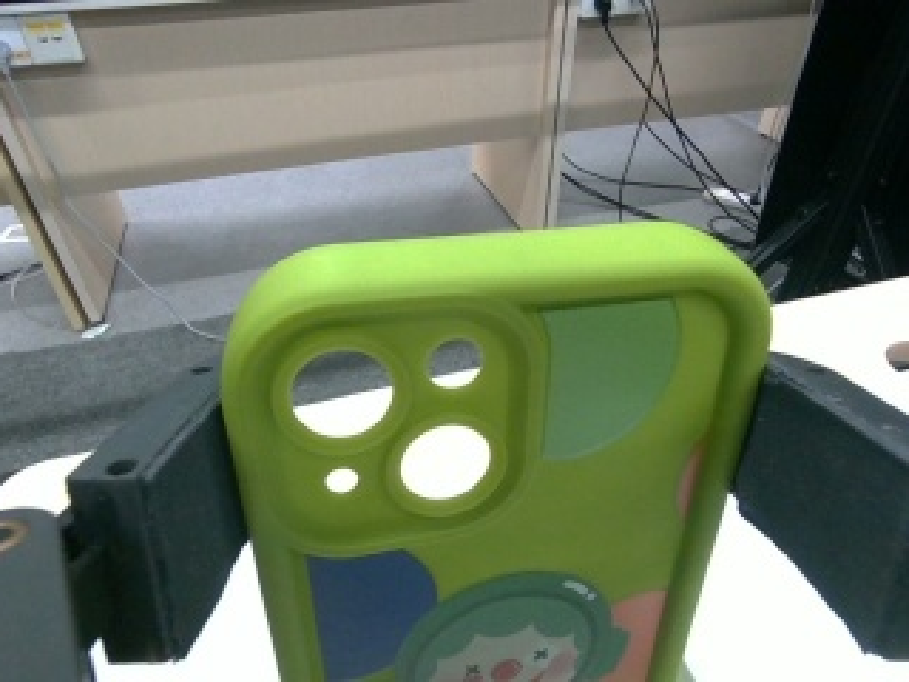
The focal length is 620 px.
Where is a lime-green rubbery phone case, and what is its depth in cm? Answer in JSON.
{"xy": [484, 524], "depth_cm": 9.2}
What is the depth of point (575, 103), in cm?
151.7
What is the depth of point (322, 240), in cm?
187.1
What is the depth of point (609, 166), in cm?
212.9
